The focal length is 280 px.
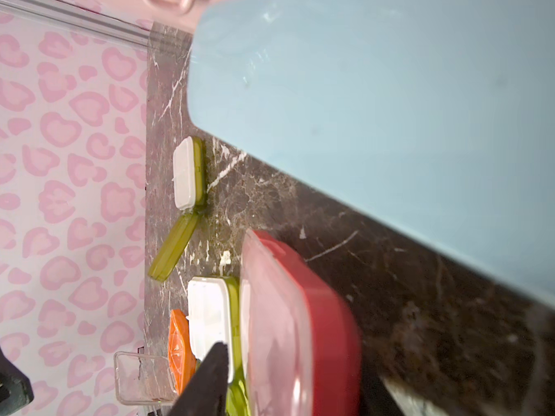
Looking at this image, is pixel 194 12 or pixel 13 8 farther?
pixel 13 8

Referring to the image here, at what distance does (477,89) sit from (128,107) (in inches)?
31.07

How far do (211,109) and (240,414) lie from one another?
0.698ft

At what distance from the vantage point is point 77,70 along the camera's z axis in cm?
62.0

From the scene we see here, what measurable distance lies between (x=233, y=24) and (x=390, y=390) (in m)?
0.122

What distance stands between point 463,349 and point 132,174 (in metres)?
0.750

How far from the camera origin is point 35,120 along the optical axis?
1.933ft

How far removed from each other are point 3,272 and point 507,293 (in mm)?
814

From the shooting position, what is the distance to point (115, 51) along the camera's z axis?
65.5cm

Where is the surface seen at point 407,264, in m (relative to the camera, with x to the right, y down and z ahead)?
(0.045, 0.018, 0.096)

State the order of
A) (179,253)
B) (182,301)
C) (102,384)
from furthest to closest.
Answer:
(102,384), (182,301), (179,253)

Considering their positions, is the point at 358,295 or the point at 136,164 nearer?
the point at 358,295

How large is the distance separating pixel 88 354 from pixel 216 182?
0.668 metres

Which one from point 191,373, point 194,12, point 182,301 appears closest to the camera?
point 194,12

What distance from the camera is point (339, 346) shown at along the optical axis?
6.7 centimetres

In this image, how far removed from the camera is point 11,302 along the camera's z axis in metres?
0.591

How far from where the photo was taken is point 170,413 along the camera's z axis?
6.6 cm

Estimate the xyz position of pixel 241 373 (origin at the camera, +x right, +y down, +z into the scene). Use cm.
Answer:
(-2.6, 11.1, 20.1)

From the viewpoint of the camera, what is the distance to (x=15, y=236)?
0.587 metres

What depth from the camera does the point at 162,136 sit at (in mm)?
474

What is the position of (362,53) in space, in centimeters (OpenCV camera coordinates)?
(1.2, -2.1, 3.9)

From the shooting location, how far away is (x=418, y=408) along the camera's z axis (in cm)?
9.4

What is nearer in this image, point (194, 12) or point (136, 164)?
point (194, 12)
